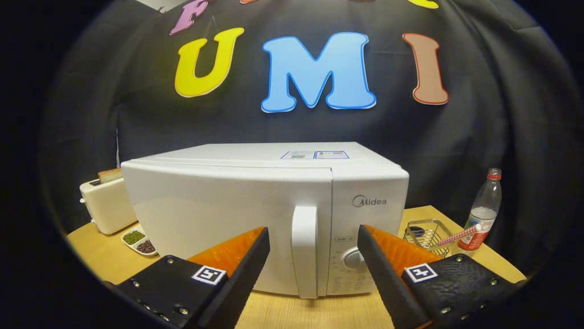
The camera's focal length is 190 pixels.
### Let me know the depth of the round dial seen at (353, 258). (in centimetres) No need to be exact.
16 centimetres

### From where this photo was taken, how far away is the red-and-white striped stick seen at (459, 235) in centimetres? No need to be exact.
17 centimetres

### Checking: how far is the round dial seen at (353, 258) from the red-and-white striped stick seen at (459, 235) in centimetres? No need to be exact.
18 centimetres

### How distant is the spot at pixel (222, 197) from the spot at pixel (450, 225) in centimetres? No need to be exact.
50 centimetres

### So how far is the spot at pixel (187, 236) from the spot at pixel (426, 105) in centimetres? No need to be exact.
67 centimetres

### Along the viewing direction, how far away is the spot at pixel (403, 134) in centimetres? No need to be exact.
47 centimetres

### Estimate the camera's range to the spot at pixel (222, 197). (in centimetres) No need to be exact.
17 centimetres

### Estimate, in the real 3D scene, the distance from the spot at pixel (403, 134) to the spot at pixel (326, 94). (in centimetres) No need to be exact.
27 centimetres

